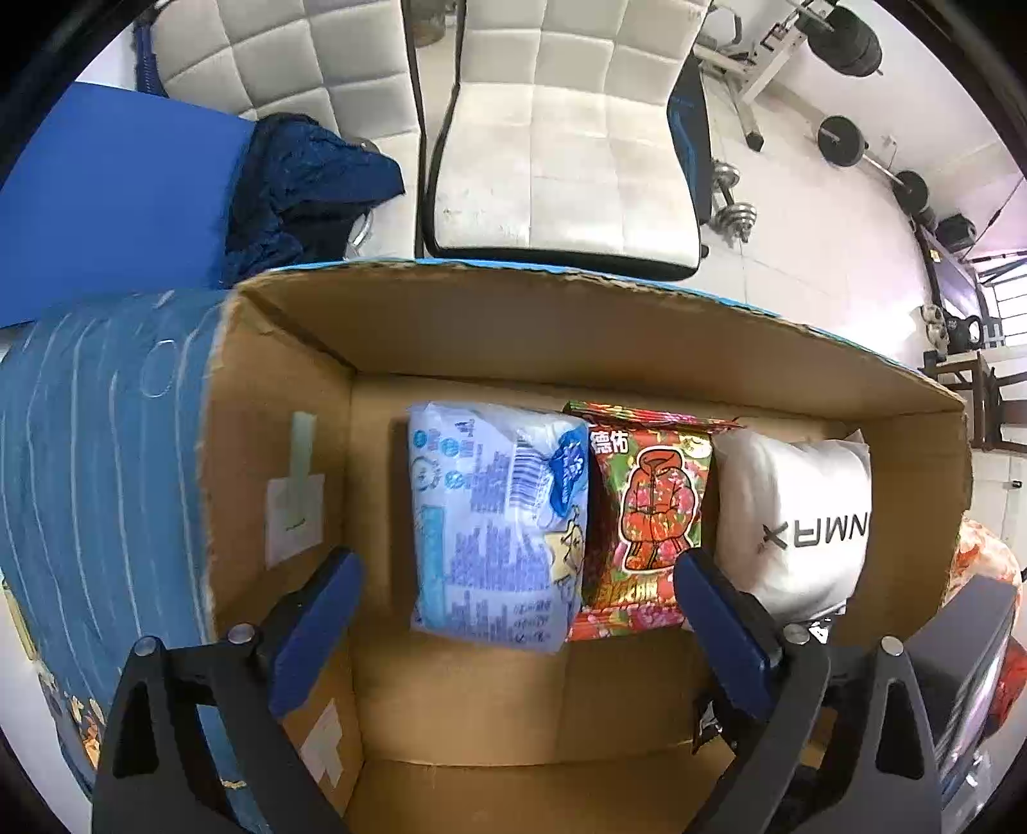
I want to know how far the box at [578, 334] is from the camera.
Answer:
12 cm
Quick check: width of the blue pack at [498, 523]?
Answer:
7 cm
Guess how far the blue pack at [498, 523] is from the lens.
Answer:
14 cm
